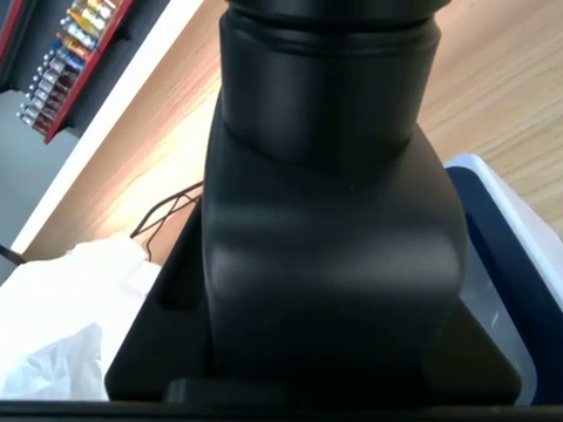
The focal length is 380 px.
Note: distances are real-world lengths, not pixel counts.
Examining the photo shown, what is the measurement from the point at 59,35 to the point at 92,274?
87.16 inches

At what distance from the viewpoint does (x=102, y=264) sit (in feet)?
0.87

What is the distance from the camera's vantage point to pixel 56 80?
211.9 cm

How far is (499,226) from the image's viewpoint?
0.400 ft

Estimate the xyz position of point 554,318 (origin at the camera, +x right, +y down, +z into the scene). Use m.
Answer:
(0.071, 0.028, 0.103)

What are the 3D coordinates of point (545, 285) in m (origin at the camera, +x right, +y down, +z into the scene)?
(0.071, 0.020, 0.106)

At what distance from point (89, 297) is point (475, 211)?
0.26 metres

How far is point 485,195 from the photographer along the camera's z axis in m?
0.13

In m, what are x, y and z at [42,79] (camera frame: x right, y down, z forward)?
(-1.363, -0.754, 2.124)

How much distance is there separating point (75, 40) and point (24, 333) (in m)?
2.15

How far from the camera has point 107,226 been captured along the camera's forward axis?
64.9 centimetres

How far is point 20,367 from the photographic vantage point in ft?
0.91

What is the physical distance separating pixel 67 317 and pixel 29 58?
94.27 inches

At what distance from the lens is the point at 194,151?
52.0cm

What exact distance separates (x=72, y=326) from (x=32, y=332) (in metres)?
0.03

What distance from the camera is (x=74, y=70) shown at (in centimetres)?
207.0

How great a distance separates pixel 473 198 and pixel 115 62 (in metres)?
2.40

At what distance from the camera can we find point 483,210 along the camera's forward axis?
0.13m
